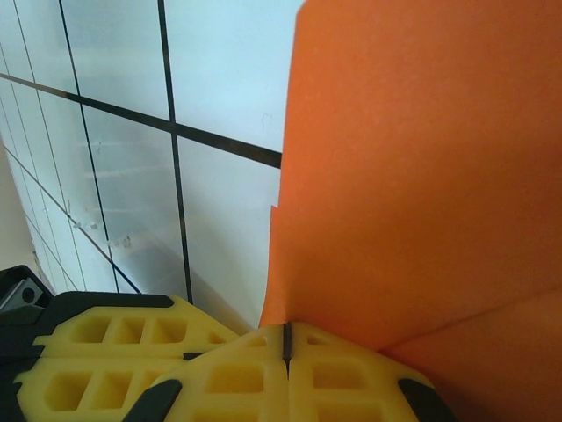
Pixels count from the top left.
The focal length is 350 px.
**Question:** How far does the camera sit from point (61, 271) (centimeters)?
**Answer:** 40.7

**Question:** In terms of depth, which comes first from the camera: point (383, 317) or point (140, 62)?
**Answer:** point (383, 317)

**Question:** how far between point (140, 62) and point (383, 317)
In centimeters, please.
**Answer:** 11.2

